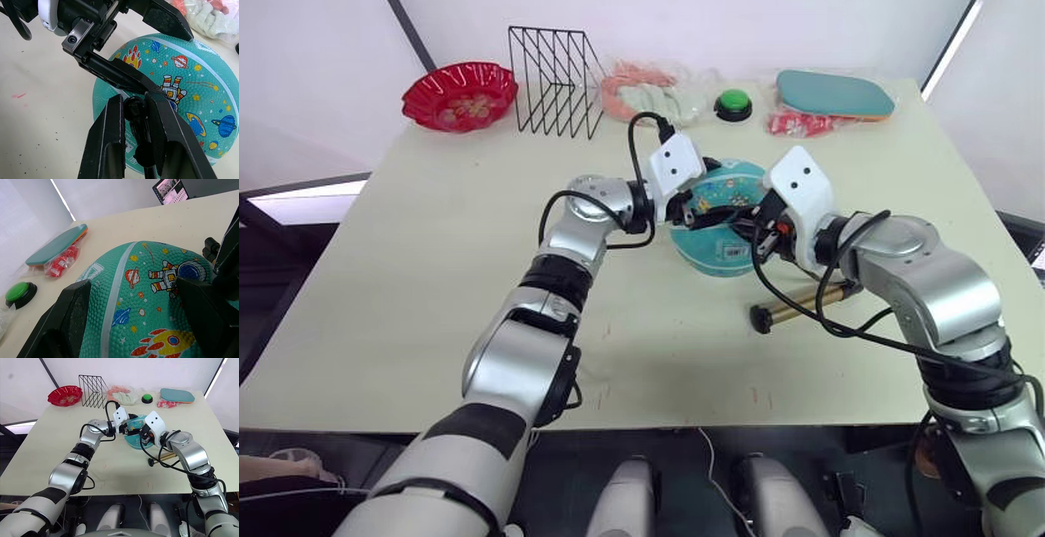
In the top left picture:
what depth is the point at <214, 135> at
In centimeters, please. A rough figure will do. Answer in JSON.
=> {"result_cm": 12}
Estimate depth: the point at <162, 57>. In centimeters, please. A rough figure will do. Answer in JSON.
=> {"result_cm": 14}
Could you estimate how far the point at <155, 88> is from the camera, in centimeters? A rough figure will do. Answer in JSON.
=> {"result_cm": 12}
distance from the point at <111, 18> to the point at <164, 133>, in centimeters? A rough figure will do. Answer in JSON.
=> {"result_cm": 12}
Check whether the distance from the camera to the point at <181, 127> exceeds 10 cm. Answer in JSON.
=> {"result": false}
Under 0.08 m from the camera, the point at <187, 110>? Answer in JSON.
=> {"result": false}
